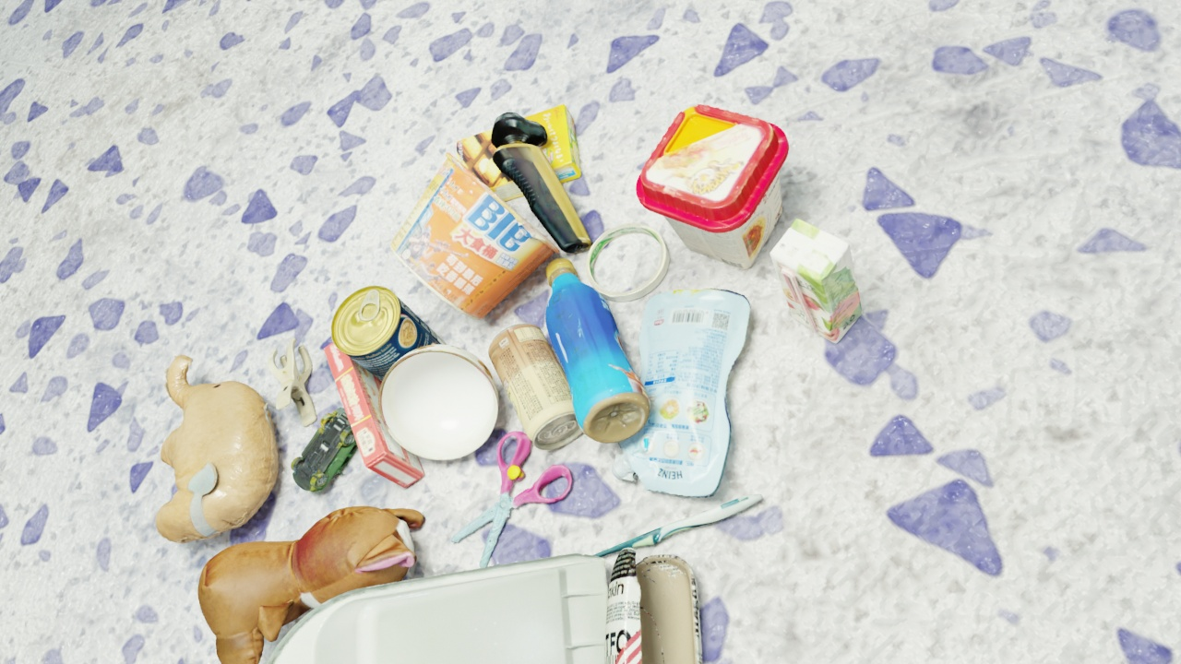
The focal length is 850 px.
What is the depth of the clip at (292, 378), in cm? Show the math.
Opposite edges: (293, 340), (306, 426)
True size across the line of sight ≈ 9.6 cm
Size in the image = sqrt((306 - 293)^2 + (426 - 340)^2) = 87 px
Distance from the camera = focal length * true size / size in the image = 850 * 9.6 / 87 = 93.8 cm
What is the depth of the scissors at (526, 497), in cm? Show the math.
Opposite edges: (568, 468), (479, 566)
True size across the line of sight ≈ 12.3 cm
Size in the image = sqrt((568 - 479)^2 + (566 - 468)^2) = 132 px
Distance from the camera = focal length * true size / size in the image = 850 * 12.3 / 132 = 79.2 cm
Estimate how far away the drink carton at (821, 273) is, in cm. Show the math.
Opposite edges: (796, 219), (839, 342)
True size across the line of sight ≈ 11.0 cm
Size in the image = sqrt((839 - 796)^2 + (342 - 219)^2) = 130 px
Distance from the camera = focal length * true size / size in the image = 850 * 11.0 / 130 = 71.9 cm
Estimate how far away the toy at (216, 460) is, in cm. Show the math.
Opposite edges: (190, 358), (176, 542)
True size across the line of sight ≈ 19.8 cm
Size in the image = sqrt((190 - 176)^2 + (542 - 358)^2) = 185 px
Distance from the camera = focal length * true size / size in the image = 850 * 19.8 / 185 = 91.0 cm
